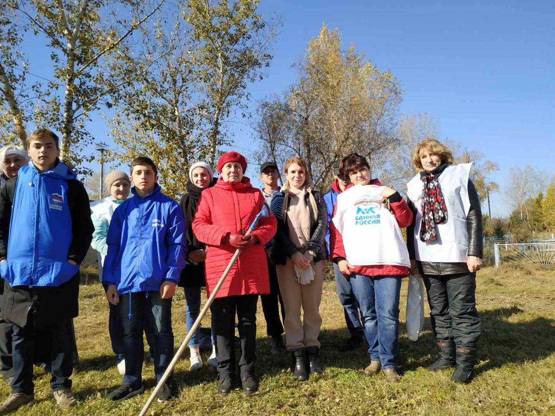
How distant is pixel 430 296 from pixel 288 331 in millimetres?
1443

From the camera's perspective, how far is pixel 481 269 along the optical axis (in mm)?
14344

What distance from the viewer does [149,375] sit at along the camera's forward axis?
12.6ft

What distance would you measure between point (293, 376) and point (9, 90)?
11.1m

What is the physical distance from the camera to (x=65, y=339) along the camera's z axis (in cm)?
329

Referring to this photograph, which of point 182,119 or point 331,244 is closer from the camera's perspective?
point 331,244

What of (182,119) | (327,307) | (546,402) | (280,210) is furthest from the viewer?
(182,119)

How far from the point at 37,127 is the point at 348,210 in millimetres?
9646

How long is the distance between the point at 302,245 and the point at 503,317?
4052 mm

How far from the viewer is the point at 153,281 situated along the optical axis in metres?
3.36

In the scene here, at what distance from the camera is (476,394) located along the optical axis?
10.5ft

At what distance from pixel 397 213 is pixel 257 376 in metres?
2.10

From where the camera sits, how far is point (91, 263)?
19.4 metres

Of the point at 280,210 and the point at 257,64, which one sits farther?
the point at 257,64

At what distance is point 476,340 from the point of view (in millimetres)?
3449

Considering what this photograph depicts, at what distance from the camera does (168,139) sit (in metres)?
12.8

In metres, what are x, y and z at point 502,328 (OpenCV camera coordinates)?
(3.09, 1.66, 5.21)

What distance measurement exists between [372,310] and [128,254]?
2373 millimetres

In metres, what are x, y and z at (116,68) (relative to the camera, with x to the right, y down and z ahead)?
(-5.05, -4.40, 11.96)

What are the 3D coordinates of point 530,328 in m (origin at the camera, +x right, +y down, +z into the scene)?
(3.48, 1.66, 5.23)

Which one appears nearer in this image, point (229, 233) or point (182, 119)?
point (229, 233)

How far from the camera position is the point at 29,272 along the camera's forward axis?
10.0 ft

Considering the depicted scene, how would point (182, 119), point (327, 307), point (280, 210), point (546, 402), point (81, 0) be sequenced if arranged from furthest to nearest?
point (182, 119), point (81, 0), point (327, 307), point (280, 210), point (546, 402)
